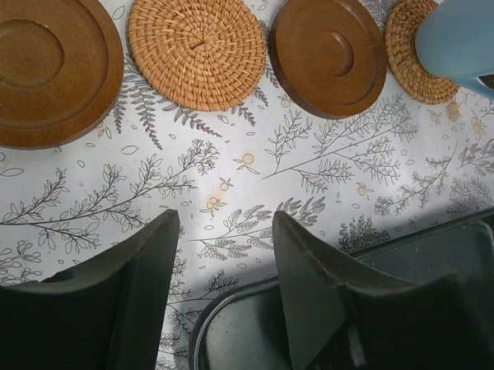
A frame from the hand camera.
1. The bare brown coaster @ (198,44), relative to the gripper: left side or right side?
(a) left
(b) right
a
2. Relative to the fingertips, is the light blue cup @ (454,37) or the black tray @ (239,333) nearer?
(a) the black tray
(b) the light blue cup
a
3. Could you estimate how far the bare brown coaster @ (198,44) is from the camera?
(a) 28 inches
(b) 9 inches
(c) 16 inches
b
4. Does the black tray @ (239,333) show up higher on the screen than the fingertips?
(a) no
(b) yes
a
